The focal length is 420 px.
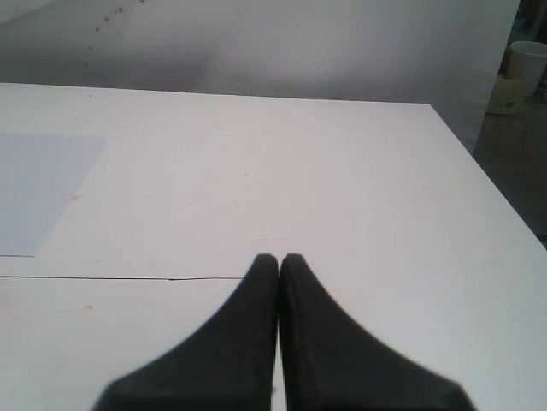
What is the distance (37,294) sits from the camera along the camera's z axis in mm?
328

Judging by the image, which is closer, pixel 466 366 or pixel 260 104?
pixel 466 366

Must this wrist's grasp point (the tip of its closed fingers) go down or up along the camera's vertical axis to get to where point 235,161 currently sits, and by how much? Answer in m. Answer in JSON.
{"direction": "up", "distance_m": 0.067}

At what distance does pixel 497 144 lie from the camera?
6.634 feet

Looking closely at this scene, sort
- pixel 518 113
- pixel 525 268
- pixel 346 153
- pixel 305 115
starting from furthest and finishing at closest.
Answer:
pixel 518 113
pixel 305 115
pixel 346 153
pixel 525 268

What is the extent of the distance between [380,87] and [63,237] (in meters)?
0.55

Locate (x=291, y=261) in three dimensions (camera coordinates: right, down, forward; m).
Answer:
(0.005, 0.019, 0.111)

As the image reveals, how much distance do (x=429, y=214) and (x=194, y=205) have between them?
24.4 cm

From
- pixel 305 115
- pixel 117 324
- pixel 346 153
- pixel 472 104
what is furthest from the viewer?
pixel 472 104

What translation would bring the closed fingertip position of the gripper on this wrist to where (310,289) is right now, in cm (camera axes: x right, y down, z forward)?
(0.7, -1.1, -2.7)

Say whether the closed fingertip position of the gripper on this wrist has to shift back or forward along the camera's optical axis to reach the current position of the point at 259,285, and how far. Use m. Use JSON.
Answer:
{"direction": "back", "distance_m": 0.025}

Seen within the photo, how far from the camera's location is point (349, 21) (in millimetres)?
667

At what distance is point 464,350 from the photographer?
309mm

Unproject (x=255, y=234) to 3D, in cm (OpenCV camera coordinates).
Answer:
(-1.7, 4.3, 40.0)

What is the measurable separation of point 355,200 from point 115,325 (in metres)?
0.26

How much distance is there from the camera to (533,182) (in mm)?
1755

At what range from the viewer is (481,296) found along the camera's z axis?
353mm

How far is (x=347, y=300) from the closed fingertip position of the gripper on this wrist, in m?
0.23

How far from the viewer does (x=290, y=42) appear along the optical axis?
0.69 meters

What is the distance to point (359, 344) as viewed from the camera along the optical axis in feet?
0.23

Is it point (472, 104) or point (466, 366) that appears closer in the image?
point (466, 366)

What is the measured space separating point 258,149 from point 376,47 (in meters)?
0.30

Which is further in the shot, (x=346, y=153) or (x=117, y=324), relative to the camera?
(x=346, y=153)

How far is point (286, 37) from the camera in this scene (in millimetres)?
684

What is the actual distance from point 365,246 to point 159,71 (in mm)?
500

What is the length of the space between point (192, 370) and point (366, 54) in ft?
2.29

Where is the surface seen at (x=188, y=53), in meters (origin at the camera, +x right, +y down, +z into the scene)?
(-0.140, -0.225, 0.704)
